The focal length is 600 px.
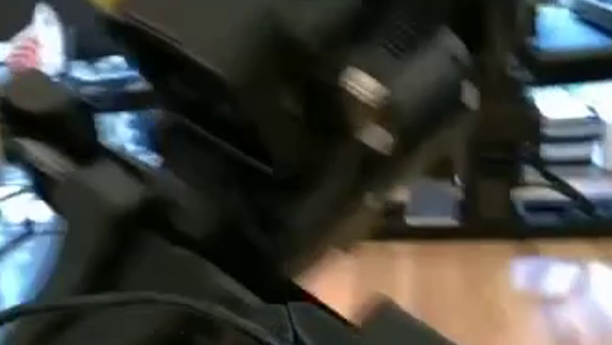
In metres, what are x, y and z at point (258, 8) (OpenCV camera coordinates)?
(-0.011, -0.036, 0.136)

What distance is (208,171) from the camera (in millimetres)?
169

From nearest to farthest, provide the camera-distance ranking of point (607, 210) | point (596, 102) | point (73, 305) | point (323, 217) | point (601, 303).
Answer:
1. point (73, 305)
2. point (323, 217)
3. point (601, 303)
4. point (607, 210)
5. point (596, 102)

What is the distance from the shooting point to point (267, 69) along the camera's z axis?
0.441ft

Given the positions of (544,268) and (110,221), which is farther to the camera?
(544,268)

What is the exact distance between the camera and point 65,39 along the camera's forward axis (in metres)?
3.271

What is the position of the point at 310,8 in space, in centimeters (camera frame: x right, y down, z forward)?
(0.0, -3.6, 13.7)

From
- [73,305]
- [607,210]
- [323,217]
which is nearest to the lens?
[73,305]

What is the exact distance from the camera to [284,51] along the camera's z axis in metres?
0.136

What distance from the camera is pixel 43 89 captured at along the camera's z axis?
0.191 m

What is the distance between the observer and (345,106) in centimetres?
15.4

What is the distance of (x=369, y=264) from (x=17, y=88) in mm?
471

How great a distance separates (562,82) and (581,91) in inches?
1.21

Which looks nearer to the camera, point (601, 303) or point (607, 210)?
point (601, 303)

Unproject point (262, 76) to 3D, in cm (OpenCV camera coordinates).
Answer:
(-1.0, -2.1, 13.5)

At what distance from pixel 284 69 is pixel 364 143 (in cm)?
3.8

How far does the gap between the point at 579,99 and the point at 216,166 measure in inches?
36.60

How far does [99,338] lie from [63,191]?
45 mm

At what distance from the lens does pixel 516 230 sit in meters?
0.644

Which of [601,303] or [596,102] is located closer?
[601,303]

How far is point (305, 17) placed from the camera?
13.5cm

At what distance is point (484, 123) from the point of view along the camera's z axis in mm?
603
